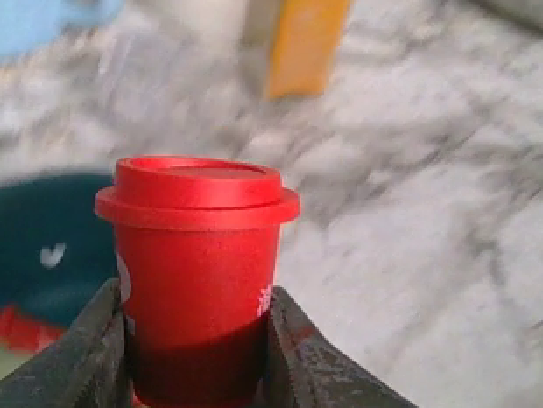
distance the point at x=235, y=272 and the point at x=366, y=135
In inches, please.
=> Approx. 11.4 in.
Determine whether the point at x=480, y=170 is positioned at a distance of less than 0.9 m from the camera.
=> Yes.
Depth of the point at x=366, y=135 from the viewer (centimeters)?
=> Approx. 39.8 cm.
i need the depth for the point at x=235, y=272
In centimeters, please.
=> Approx. 11.9 cm.
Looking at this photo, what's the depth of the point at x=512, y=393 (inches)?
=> Approx. 12.0 in.
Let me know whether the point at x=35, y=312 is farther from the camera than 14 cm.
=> Yes.
